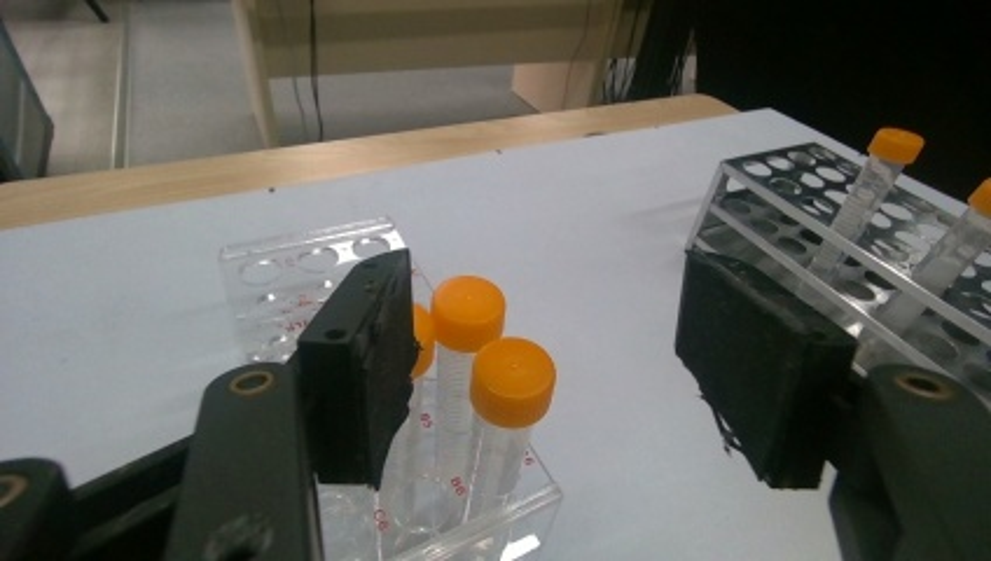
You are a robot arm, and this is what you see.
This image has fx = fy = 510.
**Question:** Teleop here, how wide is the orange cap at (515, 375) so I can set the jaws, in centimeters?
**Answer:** 2.0 centimeters

